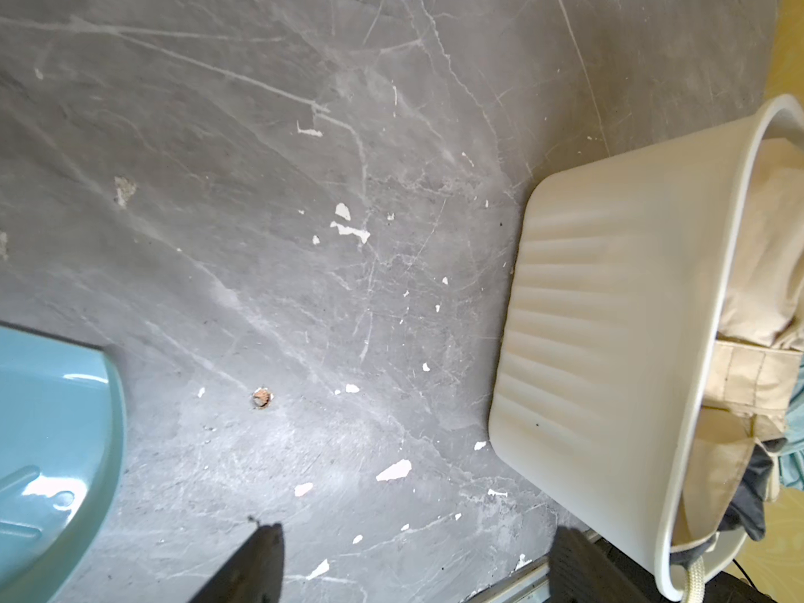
hand lateral shift for the white oblong plastic storage box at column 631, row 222: Right: 12 cm.
TCP approach distance the white oblong plastic storage box: 15 cm.
